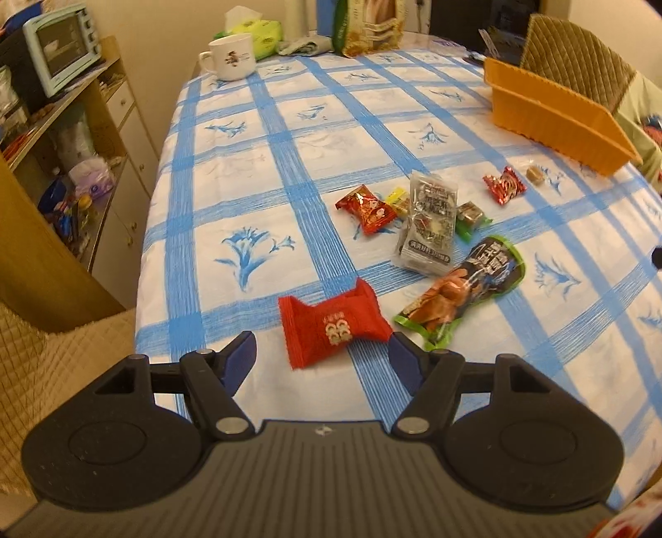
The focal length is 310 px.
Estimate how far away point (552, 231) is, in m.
0.244
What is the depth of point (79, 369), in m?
0.490
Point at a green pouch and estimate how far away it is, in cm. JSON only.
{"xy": [468, 294], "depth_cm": 18.4}
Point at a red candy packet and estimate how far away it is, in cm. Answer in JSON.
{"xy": [331, 327], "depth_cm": 17.7}
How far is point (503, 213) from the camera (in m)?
0.259
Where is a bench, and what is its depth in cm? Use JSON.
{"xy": [248, 174], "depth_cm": 30.7}
